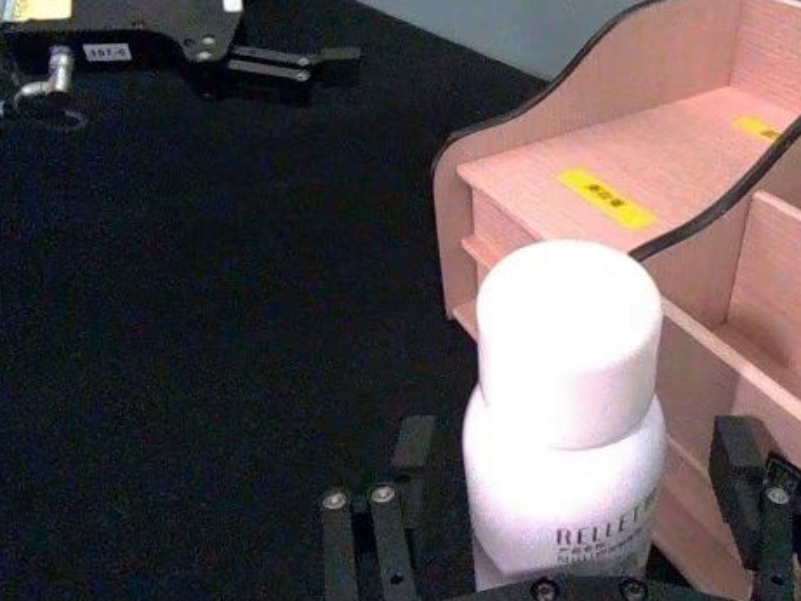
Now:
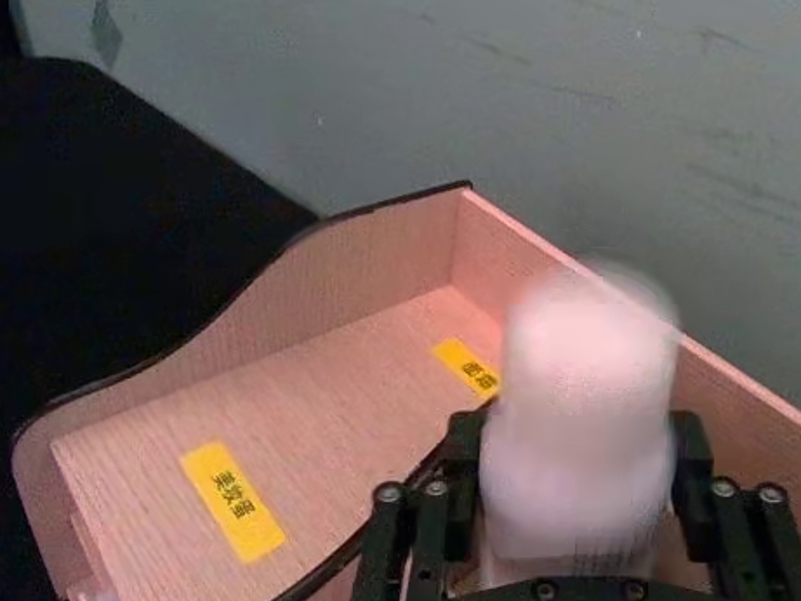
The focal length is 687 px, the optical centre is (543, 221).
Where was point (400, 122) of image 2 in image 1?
out of view
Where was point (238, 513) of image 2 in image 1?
[614, 204]
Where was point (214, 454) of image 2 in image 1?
[580, 175]
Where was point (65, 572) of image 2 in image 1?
[454, 295]
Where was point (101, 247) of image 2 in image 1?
[398, 113]
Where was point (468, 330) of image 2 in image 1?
[756, 112]
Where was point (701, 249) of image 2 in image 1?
out of view
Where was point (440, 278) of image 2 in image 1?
[722, 78]
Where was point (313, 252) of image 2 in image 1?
[634, 29]
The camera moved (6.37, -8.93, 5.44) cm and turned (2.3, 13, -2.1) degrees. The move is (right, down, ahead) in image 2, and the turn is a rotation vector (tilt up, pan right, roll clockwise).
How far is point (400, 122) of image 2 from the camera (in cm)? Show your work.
Same point in image 1: out of view, so can't triangulate
Depth ≈ 44.2 cm
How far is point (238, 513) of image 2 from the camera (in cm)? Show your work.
Same point in image 1: (614, 204)
Lens distortion: small
Corrected for the turn = (614, 204) rotated by (-2.3, -13, 2.1) degrees = (458, 231)
Shift in y = 231 − 513 = -282 px
Pixels from centre = 231 − 221 = 10 px
Depth = (focal length × move down − pixels from centre × move ahead) / shift = (687 × (-8.93) − 10 × 5.44) / (-282) = (-6134.91 − 54.4) / (-282) = -6189.31 / (-282) = 21.9 cm
